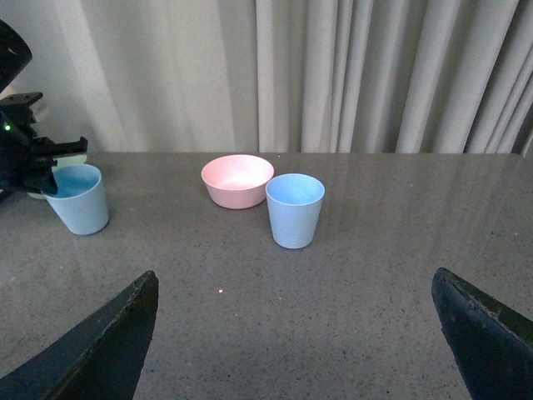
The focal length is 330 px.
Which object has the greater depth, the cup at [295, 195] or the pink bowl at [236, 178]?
The more distant is the pink bowl.
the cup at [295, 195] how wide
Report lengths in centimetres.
Something like 6.6 centimetres.
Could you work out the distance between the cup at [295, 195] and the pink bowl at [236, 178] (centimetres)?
Straight line: 16.7 centimetres.
